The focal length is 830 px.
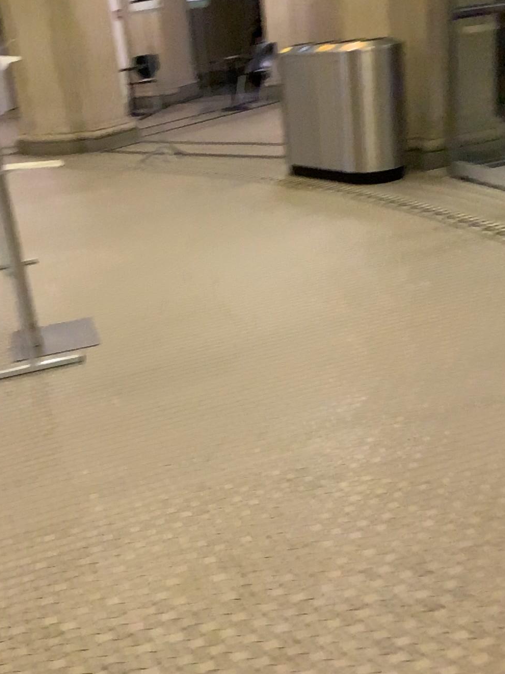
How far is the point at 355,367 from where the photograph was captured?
10.8 feet

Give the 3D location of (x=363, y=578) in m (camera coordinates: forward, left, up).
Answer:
(2.11, -0.28, -0.60)

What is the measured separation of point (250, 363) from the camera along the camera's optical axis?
341cm

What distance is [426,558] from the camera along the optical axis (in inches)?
85.2

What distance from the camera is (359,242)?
488 centimetres

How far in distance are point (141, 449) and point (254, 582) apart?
2.75 ft

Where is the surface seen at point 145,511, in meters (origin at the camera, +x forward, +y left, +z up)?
(2.48, 0.32, -0.52)

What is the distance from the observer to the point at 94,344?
12.4 ft

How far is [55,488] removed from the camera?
2651 mm

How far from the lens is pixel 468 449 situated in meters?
2.64

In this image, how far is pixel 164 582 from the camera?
7.11 feet

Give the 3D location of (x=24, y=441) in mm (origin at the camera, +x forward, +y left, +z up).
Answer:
(2964, 820, -376)

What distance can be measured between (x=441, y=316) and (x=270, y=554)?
179 centimetres

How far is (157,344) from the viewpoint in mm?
3707
